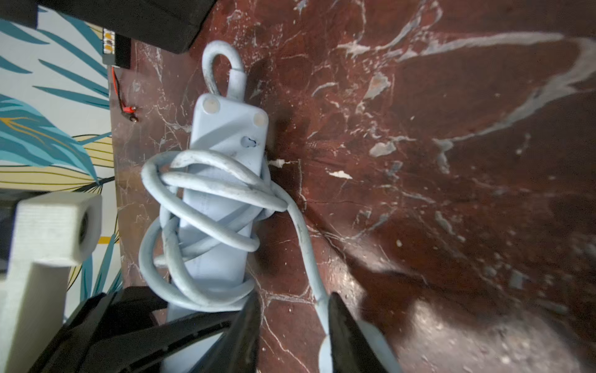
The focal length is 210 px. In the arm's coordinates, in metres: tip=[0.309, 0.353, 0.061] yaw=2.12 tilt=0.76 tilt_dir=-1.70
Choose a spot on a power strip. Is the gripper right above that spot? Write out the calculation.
Power strip: at (225, 136)
Spot straight below the gripper: (339, 267)
Gap right in the picture: about -0.048 m
Gap up in the picture: about 0.075 m
Picture right, in the arm's axes = (cos(yaw), sin(yaw)) = (cos(2.12), sin(2.12)) = (-0.522, 0.853)
Picture up, in the arm's axes = (-sin(yaw), cos(yaw)) = (-0.853, -0.522)
Move = gap right * picture right + gap up * picture up = -0.048 * (-0.522, 0.853) + 0.075 * (-0.853, -0.522) = (-0.039, -0.080) m
New position = tip + move = (0.309, 0.353) + (-0.039, -0.080) = (0.270, 0.273) m
Length of the move = sqrt((-0.039)^2 + (-0.080)^2) = 0.089 m
Lined up (within 0.02 m)? 0.089 >= 0.02, so no
